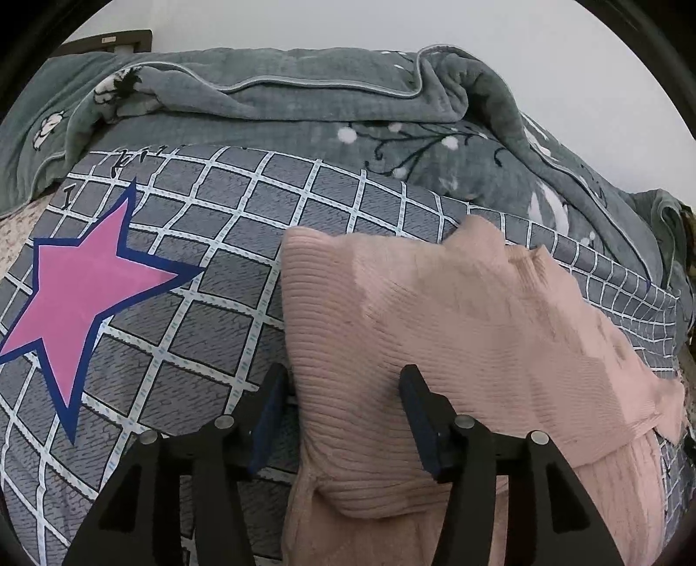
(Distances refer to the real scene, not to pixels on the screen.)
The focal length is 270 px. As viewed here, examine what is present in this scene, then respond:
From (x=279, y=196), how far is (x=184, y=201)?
0.243 ft

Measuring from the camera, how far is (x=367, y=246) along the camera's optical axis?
0.562ft

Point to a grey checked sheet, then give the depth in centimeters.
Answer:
(209, 244), 15.1 centimeters

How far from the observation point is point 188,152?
0.583ft

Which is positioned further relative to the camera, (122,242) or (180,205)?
(180,205)

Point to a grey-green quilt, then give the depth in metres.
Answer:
(305, 100), 0.210 metres

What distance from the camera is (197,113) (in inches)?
7.77

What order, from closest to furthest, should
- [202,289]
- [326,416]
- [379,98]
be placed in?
[326,416] < [202,289] < [379,98]

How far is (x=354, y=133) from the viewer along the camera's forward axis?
23.2 cm

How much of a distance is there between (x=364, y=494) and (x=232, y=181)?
8.45 inches

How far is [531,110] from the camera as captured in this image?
1.343 feet

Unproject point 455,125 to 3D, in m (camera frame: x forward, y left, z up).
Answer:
(0.239, -0.128, 0.203)

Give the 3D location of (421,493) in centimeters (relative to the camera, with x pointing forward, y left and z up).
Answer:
(8.5, -3.1, -7.7)

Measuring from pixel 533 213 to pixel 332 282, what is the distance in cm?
27.6

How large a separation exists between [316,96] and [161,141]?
0.546ft

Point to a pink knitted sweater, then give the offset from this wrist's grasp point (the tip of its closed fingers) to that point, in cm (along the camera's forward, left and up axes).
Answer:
[457,327], offset (1.5, -6.6, 2.1)

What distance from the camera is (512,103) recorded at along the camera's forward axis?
0.671ft

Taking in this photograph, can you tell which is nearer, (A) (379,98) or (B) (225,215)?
(B) (225,215)

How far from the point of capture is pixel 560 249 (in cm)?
24.9

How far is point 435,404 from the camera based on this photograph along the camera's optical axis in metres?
0.09

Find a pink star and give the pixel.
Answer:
[74, 296]
